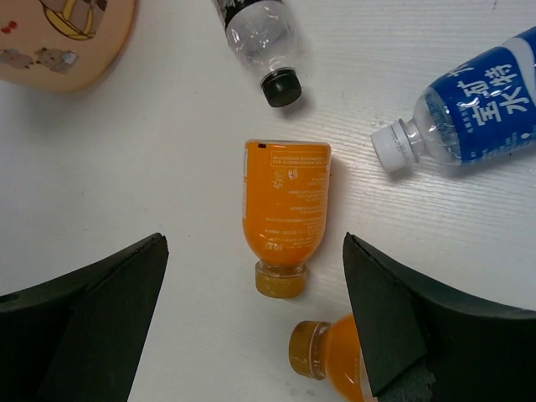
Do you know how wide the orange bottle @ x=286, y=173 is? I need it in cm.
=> Probably around 6.0 centimetres.
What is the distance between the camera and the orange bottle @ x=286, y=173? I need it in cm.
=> Its depth is about 21.6 centimetres.
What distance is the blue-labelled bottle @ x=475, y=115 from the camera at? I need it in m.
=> Roughly 0.184 metres.
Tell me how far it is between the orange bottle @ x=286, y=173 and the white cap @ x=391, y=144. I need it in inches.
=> About 2.8 inches, straight-line.
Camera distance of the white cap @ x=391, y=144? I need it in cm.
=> I'd say 21.6 centimetres.
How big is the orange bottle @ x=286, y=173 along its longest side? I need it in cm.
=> Probably 11.6 centimetres.
